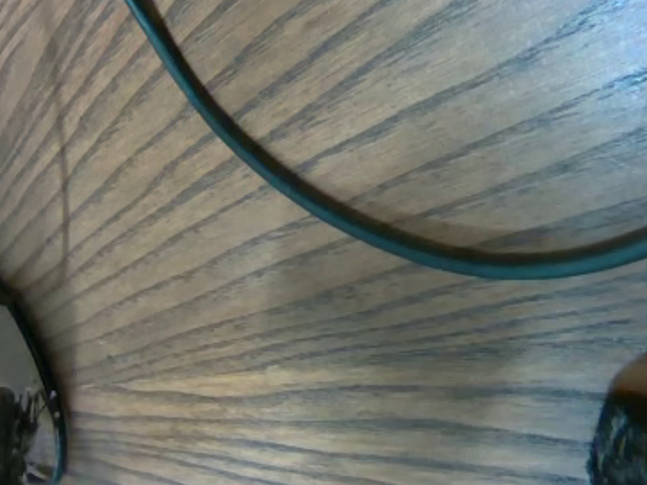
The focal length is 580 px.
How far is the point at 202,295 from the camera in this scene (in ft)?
0.517

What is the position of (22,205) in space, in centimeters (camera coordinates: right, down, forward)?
(-11.0, -1.3, 21.0)

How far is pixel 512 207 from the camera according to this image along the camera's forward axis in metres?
0.095

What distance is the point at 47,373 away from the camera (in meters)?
0.240

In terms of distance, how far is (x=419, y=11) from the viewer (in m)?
0.094

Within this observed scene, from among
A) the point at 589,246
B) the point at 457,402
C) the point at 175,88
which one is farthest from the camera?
the point at 175,88

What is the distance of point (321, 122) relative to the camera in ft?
0.373

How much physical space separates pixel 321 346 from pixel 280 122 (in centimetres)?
5.2

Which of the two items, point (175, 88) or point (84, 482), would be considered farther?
point (84, 482)

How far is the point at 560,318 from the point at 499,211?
0.020 m

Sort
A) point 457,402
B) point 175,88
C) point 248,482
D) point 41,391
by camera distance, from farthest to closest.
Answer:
1. point 41,391
2. point 248,482
3. point 175,88
4. point 457,402

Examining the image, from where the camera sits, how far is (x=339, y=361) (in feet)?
0.433

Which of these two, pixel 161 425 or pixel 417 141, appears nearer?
pixel 417 141

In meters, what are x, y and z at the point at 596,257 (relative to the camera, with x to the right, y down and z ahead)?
(0.041, 0.002, 0.088)

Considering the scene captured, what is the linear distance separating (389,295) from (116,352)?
0.120m

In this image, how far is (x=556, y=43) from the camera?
0.271 ft

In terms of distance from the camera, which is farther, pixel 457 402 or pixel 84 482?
pixel 84 482

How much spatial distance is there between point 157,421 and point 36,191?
89mm

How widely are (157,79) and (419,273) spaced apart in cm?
8.1

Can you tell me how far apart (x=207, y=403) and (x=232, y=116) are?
0.088 meters

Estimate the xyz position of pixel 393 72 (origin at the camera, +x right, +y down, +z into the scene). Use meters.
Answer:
(0.012, -0.030, 0.101)

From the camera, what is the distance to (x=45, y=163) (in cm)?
18.9

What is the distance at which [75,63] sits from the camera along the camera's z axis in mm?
161
